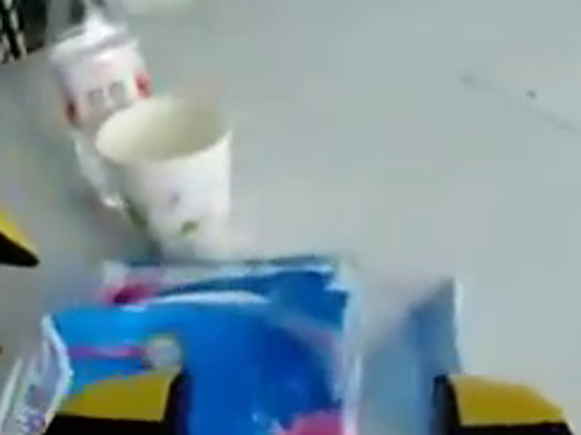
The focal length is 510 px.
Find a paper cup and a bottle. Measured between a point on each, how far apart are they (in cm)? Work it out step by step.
Paper cup: pixel (162, 145), depth ≈ 28.9 cm
Bottle: pixel (92, 46), depth ≈ 27.0 cm
Difference in the image plane ≈ 6.8 cm
Depth difference = 28.9 - 27.0 = 1.9 cm
Total distance = √(difference in the image plane² + depth difference²) = √(6.8² + 1.9²) = 7.1 cm
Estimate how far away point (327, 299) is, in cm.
19.5
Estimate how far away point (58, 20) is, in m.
0.27
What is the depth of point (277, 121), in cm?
41.3
